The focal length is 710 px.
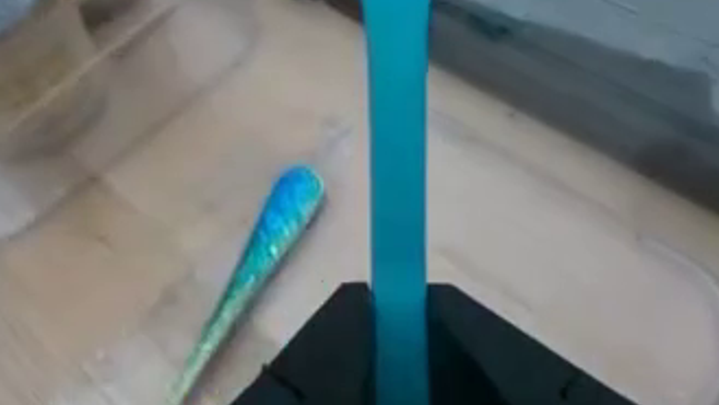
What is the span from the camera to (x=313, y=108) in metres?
0.26

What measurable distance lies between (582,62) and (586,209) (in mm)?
50

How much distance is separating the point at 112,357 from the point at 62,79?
0.314 feet

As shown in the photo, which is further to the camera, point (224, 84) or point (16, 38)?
point (224, 84)

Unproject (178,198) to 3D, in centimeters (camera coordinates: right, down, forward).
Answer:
(-6.3, -0.2, 24.4)

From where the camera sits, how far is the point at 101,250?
235 millimetres

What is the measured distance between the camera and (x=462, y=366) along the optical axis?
0.08 m

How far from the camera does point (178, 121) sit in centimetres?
26.1

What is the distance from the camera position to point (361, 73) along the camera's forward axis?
10.47 inches

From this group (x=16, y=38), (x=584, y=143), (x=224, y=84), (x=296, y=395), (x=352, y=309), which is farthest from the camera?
(x=224, y=84)

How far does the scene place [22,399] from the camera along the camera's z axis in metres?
0.21

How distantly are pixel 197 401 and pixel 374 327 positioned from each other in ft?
0.43

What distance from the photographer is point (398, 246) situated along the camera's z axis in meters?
0.09

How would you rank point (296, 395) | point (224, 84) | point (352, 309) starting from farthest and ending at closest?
1. point (224, 84)
2. point (352, 309)
3. point (296, 395)

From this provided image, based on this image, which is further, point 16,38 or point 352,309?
point 16,38

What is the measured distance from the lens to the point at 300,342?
83 millimetres

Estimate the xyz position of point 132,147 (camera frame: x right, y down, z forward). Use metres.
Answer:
(-0.084, -0.020, 0.257)

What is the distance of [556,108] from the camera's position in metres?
0.25

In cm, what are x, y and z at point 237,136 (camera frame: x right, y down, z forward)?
(-4.5, -2.4, 25.5)

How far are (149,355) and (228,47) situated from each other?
0.13 meters

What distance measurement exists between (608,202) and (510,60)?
0.06 metres

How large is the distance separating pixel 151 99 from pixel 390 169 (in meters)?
0.20
